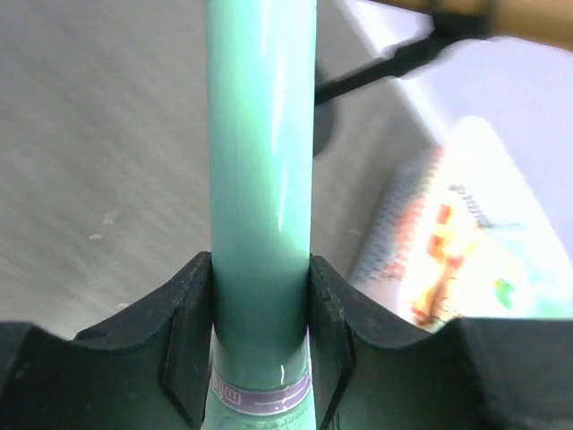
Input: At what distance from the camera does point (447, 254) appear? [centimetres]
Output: 49.4 centimetres.
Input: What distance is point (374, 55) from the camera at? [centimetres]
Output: 49.8 centimetres.
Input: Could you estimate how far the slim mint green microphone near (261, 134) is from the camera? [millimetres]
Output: 107 millimetres.
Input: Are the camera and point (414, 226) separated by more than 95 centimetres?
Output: No.
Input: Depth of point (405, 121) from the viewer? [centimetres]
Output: 52.8 centimetres.
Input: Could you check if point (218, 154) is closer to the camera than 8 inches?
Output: Yes.
